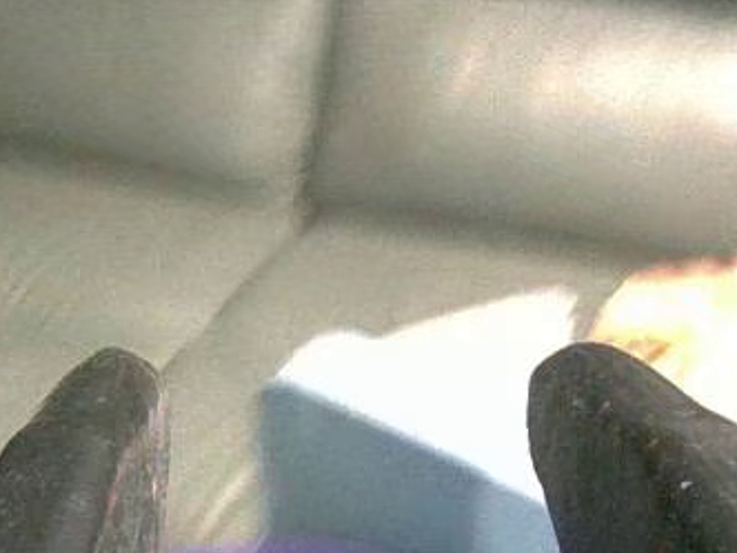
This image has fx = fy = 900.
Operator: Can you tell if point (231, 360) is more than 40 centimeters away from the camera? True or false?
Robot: True
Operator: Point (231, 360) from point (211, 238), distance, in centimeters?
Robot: Measured in 3D, the distance from point (231, 360) to point (211, 238) is 19.2 centimeters.
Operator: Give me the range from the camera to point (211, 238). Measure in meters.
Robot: The distance between the lens and point (211, 238) is 0.886 meters.
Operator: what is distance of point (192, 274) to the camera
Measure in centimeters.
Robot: Measured from the camera, point (192, 274) is 83.0 centimeters away.
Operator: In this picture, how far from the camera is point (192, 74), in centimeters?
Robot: Relative to the camera, point (192, 74) sits at a depth of 95.0 centimeters.
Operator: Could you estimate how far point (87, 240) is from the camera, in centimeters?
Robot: Point (87, 240) has a depth from the camera of 85.7 centimeters.
